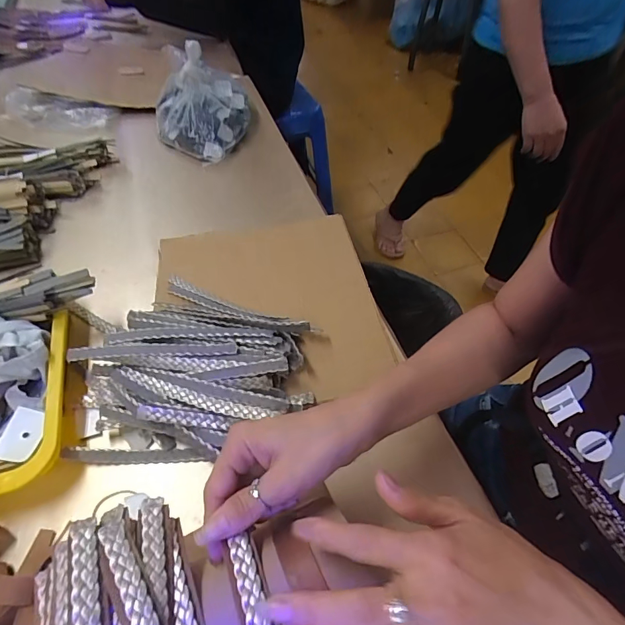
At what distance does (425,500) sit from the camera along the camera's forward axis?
0.242m

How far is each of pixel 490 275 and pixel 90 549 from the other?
4.364 feet

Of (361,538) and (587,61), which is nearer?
(361,538)

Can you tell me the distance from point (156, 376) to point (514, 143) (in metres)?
1.038

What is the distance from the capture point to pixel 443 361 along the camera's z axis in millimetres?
341

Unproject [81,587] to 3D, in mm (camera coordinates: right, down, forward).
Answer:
(-127, 150, 225)

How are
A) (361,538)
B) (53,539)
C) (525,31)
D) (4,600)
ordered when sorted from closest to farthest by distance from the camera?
(361,538) → (4,600) → (53,539) → (525,31)

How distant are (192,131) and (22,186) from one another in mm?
260

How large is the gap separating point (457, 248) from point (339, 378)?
4.209 feet

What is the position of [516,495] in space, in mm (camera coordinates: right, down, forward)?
(203, 183, 409)

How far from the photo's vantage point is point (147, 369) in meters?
0.416

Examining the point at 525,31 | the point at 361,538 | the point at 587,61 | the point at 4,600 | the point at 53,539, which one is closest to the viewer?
the point at 361,538

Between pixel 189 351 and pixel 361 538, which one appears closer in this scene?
pixel 361 538

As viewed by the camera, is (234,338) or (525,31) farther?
(525,31)

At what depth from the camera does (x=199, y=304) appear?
19.34 inches

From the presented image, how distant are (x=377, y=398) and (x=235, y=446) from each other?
0.105 meters

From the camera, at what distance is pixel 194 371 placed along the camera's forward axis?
16.13 inches

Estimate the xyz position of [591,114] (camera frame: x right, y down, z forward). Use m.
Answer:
(0.572, -0.405, 0.845)

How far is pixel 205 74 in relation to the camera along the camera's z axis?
2.332 ft

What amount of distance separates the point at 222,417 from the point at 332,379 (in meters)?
0.118

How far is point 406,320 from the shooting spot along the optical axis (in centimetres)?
95.0

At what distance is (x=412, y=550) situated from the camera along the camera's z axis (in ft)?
0.691

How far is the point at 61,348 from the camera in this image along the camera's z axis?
1.396 feet
